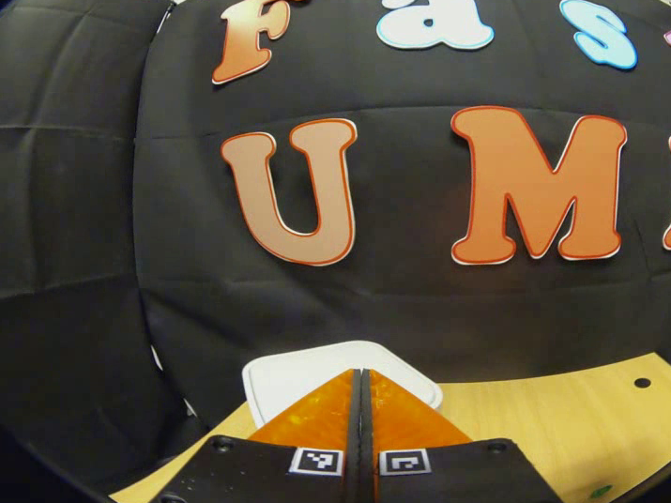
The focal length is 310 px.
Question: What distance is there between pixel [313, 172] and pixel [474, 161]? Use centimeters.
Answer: about 29.4 cm

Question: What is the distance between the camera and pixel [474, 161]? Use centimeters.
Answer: about 46.7 cm

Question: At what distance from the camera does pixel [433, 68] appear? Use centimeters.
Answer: about 44.9 cm

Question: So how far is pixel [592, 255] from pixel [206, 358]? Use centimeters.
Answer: about 100.7 cm

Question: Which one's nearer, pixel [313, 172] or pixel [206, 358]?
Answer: pixel [313, 172]

